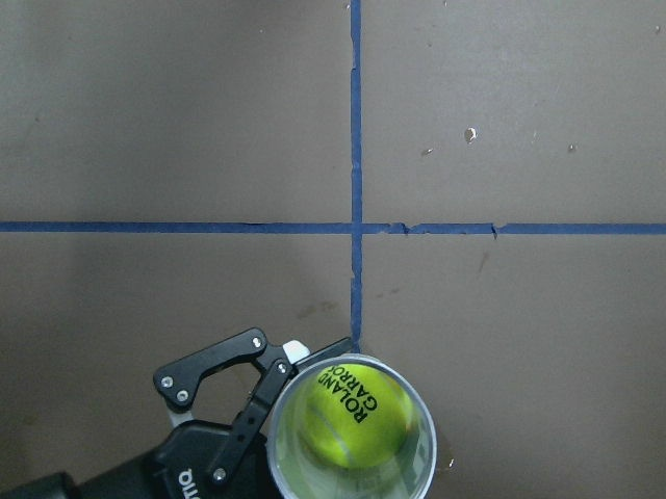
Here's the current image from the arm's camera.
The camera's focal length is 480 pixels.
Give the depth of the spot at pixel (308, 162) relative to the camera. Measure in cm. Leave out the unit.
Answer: 46
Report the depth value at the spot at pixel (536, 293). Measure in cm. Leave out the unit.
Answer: 43
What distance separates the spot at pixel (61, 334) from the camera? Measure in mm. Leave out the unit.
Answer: 442
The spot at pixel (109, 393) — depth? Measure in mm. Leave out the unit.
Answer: 431
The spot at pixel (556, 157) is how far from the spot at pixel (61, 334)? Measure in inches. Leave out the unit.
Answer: 19
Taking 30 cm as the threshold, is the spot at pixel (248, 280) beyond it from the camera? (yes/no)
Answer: yes
